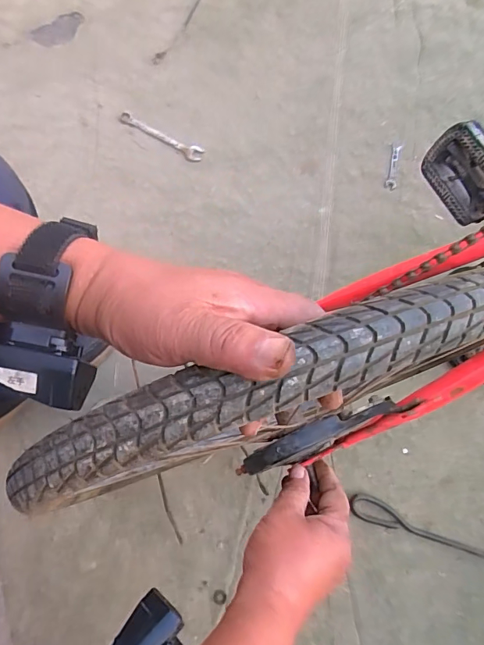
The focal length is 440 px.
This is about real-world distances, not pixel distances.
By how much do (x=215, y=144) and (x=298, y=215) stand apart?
22.5 centimetres

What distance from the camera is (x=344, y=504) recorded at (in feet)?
1.23

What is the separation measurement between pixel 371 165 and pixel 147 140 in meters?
0.46

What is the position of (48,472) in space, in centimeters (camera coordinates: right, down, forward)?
(-10.6, 8.2, 24.2)

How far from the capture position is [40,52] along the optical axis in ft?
3.14

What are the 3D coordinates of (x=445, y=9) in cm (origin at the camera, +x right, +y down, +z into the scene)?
(46.5, -71.5, 101.2)

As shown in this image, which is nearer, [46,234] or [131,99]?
[46,234]

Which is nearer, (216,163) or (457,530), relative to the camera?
(457,530)

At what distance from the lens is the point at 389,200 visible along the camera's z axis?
88.0 centimetres

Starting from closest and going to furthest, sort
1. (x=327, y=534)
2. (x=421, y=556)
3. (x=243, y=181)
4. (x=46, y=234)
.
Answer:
(x=46, y=234), (x=327, y=534), (x=421, y=556), (x=243, y=181)

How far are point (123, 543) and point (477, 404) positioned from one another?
61.1 cm

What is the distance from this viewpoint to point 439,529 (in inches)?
26.88

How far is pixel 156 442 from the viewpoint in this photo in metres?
0.21

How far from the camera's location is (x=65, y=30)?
96.6 cm

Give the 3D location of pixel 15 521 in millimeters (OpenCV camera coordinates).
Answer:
(-335, 294, 654)

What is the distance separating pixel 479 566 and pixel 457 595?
5.5cm

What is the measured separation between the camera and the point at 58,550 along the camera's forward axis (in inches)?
25.24

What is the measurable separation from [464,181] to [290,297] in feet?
1.05

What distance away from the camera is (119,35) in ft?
3.20

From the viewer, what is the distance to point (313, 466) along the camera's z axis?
41.5 centimetres

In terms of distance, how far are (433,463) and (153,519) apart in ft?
1.49

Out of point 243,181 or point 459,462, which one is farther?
point 243,181

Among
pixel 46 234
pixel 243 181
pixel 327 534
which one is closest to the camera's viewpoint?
pixel 46 234
